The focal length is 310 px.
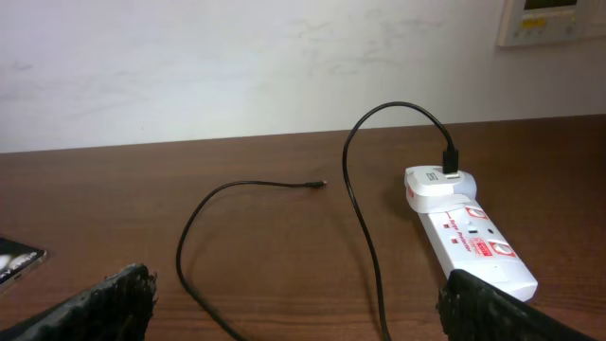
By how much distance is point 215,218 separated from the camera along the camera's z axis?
0.406m

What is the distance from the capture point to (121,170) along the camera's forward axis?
552 millimetres

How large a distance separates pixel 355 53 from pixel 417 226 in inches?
13.24

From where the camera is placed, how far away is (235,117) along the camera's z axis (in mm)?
616

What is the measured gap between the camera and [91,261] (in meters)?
0.354

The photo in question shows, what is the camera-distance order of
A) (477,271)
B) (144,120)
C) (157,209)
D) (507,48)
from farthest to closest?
(144,120) → (507,48) → (157,209) → (477,271)

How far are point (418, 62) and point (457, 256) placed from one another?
0.388m

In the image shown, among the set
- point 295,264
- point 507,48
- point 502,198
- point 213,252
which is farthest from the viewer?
point 507,48

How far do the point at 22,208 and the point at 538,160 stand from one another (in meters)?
0.789

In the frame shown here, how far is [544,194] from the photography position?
38.7 centimetres

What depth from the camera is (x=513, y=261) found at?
273 mm

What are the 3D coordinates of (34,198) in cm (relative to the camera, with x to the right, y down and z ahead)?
(-43.0, 4.6, 49.2)

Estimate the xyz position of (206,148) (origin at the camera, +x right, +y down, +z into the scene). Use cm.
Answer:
(-18.3, -4.2, 60.2)

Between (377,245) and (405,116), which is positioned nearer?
(377,245)

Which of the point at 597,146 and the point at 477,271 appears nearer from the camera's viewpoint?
the point at 477,271

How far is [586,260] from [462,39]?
0.390 m

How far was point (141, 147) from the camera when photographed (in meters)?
0.635

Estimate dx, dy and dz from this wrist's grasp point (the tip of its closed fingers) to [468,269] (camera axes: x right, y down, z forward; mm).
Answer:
(148, 53, 174)

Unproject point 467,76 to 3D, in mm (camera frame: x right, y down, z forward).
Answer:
(305, -171, 558)

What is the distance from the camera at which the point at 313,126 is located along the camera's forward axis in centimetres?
62.0

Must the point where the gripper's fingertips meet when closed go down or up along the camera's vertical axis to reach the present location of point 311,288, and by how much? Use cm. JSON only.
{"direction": "down", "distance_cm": 8.0}

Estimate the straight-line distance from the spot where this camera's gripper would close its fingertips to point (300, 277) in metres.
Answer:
0.228

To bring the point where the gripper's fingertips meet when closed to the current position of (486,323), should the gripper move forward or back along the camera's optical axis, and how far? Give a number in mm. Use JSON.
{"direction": "back", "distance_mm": 20}

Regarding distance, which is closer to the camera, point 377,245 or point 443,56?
point 377,245

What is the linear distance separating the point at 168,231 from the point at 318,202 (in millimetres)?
198

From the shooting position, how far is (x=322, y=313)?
0.897ft
